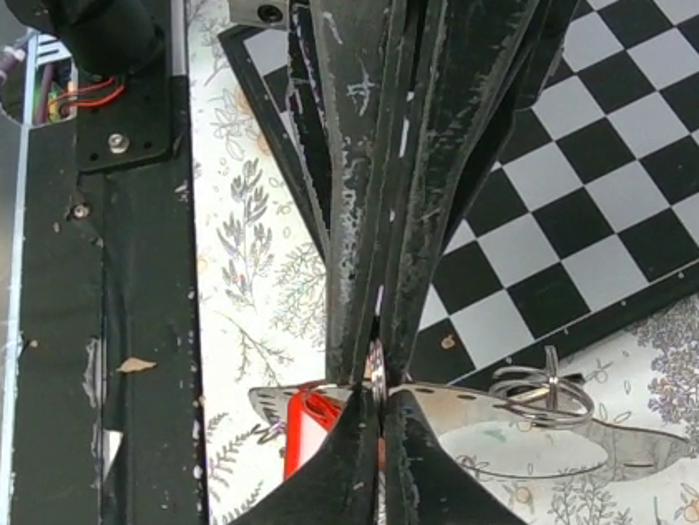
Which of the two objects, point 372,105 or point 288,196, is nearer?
point 372,105

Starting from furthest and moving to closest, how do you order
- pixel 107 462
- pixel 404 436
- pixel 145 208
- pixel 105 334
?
pixel 145 208, pixel 105 334, pixel 107 462, pixel 404 436

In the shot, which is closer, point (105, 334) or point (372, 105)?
point (372, 105)

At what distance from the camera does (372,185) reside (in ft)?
0.41

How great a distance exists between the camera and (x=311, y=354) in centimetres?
43.5

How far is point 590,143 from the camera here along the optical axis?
0.43m

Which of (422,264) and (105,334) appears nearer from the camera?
(422,264)

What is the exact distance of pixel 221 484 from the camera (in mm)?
413

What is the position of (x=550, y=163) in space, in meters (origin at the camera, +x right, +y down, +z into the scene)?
(0.121, -0.059, 0.431)

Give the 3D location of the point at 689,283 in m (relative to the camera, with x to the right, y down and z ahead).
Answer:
(0.188, 0.011, 0.386)

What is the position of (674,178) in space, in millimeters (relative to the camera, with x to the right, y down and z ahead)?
(190, -49, 412)

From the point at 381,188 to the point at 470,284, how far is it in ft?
0.97

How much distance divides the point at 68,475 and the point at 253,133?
0.25 metres

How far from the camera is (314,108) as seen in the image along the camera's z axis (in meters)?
0.17

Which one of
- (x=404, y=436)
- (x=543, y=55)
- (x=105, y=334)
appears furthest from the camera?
(x=105, y=334)

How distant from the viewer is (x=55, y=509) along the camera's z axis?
0.42m

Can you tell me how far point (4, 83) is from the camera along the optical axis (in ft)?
1.89

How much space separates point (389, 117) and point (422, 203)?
15 mm

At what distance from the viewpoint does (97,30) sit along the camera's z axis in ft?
1.64

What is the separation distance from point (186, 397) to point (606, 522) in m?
0.25

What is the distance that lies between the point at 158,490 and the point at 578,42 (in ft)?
1.25

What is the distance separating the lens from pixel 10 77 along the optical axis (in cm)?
57.7

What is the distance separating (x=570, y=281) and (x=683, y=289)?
0.200 ft
